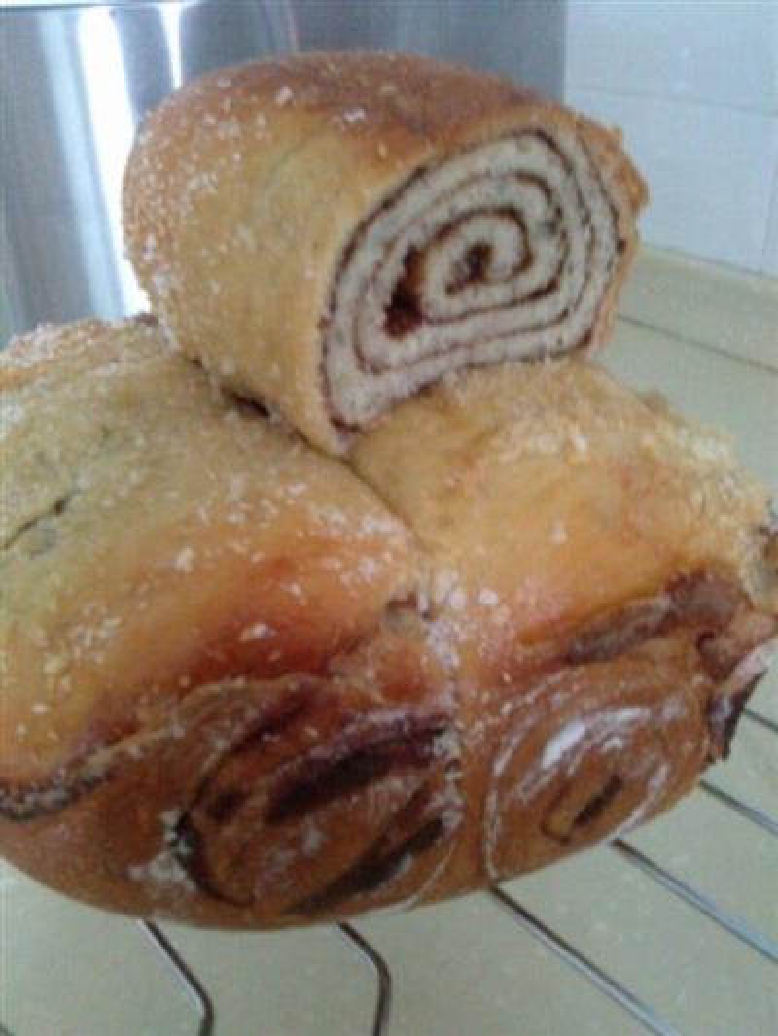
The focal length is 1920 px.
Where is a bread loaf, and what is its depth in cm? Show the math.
Location: (374, 228)
Edges: (129, 232), (631, 228)
Size in the image = sqrt((631 - 129)**2 + (232 - 228)**2) = 502 px
Physical size ~ 12.0 cm
Depth = focal length * physical size / size in the image = 1920 * 12.0 / 502 = 45.9 cm
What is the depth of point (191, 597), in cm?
43.4
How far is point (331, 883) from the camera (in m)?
0.46
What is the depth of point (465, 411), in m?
0.47
